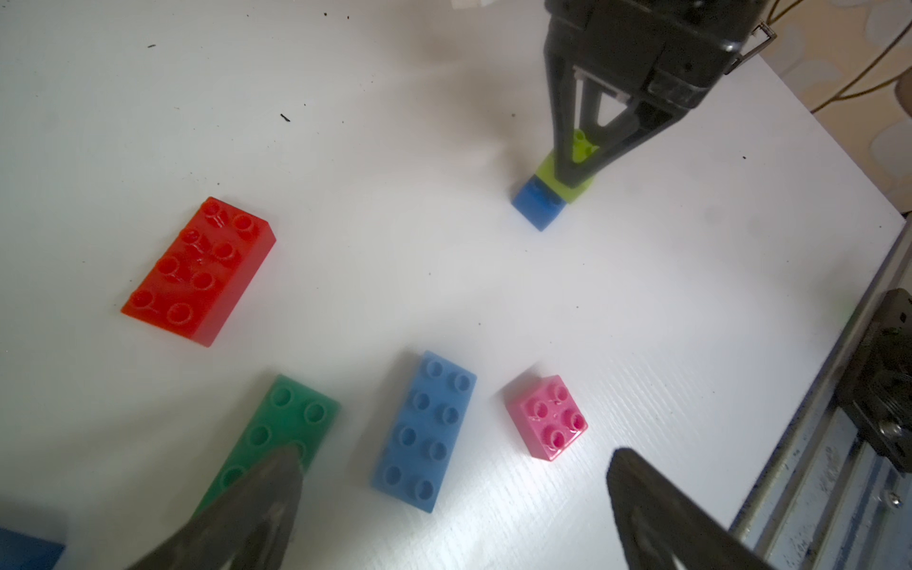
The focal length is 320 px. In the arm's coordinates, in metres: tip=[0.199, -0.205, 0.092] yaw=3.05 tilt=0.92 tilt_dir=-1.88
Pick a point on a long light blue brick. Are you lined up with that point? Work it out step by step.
Long light blue brick: at (427, 429)
Spot straight below the gripper: (417, 453)
Gap right in the picture ≈ 0.004 m
Gap up in the picture ≈ 0.009 m
Picture right, in the arm's axes = (cos(yaw), sin(yaw)) = (cos(3.05), sin(3.05)) = (-0.996, 0.091)
Picture up, in the arm's axes = (-sin(yaw), cos(yaw)) = (-0.091, -0.996)
Move = gap right × picture right + gap up × picture up = 0.004 × (-0.996, 0.091) + 0.009 × (-0.091, -0.996) = (-0.005, -0.009) m
Target = tip + move = (0.199, -0.205) + (-0.005, -0.009) = (0.194, -0.214) m
Length of the move = √((-0.005)² + (-0.009)²) = 0.010 m
Lined up (within 0.02 m)? 0.010 < 0.02, so yes
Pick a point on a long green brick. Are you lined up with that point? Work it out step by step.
Long green brick: at (286, 423)
Spot straight below the gripper: (417, 453)
Gap right in the picture ≈ -0.059 m
Gap up in the picture ≈ 0.012 m
Picture right, in the arm's axes = (cos(yaw), sin(yaw)) = (cos(3.05), sin(3.05)) = (-0.996, 0.091)
Picture up, in the arm's axes = (-sin(yaw), cos(yaw)) = (-0.091, -0.996)
Move = gap right × picture right + gap up × picture up = -0.059 × (-0.996, 0.091) + 0.012 × (-0.091, -0.996) = (0.058, -0.017) m
Target = tip + move = (0.199, -0.205) + (0.058, -0.017) = (0.257, -0.222) m
Length of the move = √(0.058² + (-0.017)²) = 0.060 m
Lined up (within 0.02 m)? 0.060 ≥ 0.02, so no
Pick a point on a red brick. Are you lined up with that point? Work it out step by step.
Red brick: at (197, 269)
Spot straight below the gripper: (417, 453)
Gap right in the picture ≈ -0.110 m
Gap up in the picture ≈ 0.075 m
Picture right, in the arm's axes = (cos(yaw), sin(yaw)) = (cos(3.05), sin(3.05)) = (-0.996, 0.091)
Picture up, in the arm's axes = (-sin(yaw), cos(yaw)) = (-0.091, -0.996)
Move = gap right × picture right + gap up × picture up = -0.110 × (-0.996, 0.091) + 0.075 × (-0.091, -0.996) = (0.103, -0.085) m
Target = tip + move = (0.199, -0.205) + (0.103, -0.085) = (0.302, -0.290) m
Length of the move = √(0.103² + (-0.085)²) = 0.134 m
Lined up (within 0.02 m)? 0.134 ≥ 0.02, so no
